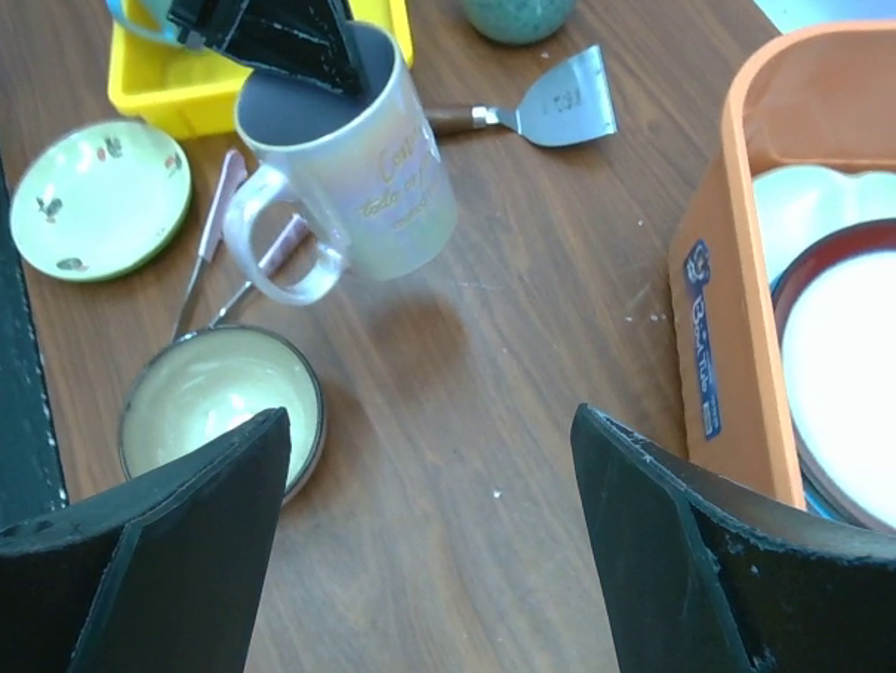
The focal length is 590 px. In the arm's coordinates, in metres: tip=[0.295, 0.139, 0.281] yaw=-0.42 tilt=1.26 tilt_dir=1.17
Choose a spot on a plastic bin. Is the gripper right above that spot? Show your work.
Plastic bin: at (812, 100)
Going straight down, the gripper lands at: (451, 521)
Error right in the image ≈ 0.226 m
Error up in the image ≈ 0.235 m
Image right, in the arm's axes = (cos(yaw), sin(yaw)) = (cos(-0.42), sin(-0.42)) = (0.913, -0.408)
Image up, in the arm's axes = (-sin(yaw), cos(yaw)) = (0.408, 0.913)
Move = error right * image right + error up * image up = 0.226 * (0.913, -0.408) + 0.235 * (0.408, 0.913) = (0.302, 0.122) m
Goal = tip + move = (0.295, 0.139) + (0.302, 0.122) = (0.597, 0.261) m
Length of the move = sqrt(0.302^2 + 0.122^2) = 0.326 m
Lined up (within 0.02 m)? 0.326 >= 0.02, so no
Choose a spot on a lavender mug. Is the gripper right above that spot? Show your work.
Lavender mug: at (357, 162)
Going straight down, the gripper lands at: (451, 521)
Error right in the image ≈ -0.038 m
Error up in the image ≈ 0.141 m
Image right, in the arm's axes = (cos(yaw), sin(yaw)) = (cos(-0.42), sin(-0.42)) = (0.913, -0.408)
Image up, in the arm's axes = (-sin(yaw), cos(yaw)) = (0.408, 0.913)
Move = error right * image right + error up * image up = -0.038 * (0.913, -0.408) + 0.141 * (0.408, 0.913) = (0.023, 0.144) m
Goal = tip + move = (0.295, 0.139) + (0.023, 0.144) = (0.318, 0.283) m
Length of the move = sqrt(0.023^2 + 0.144^2) = 0.146 m
Lined up (within 0.02 m)? 0.146 >= 0.02, so no
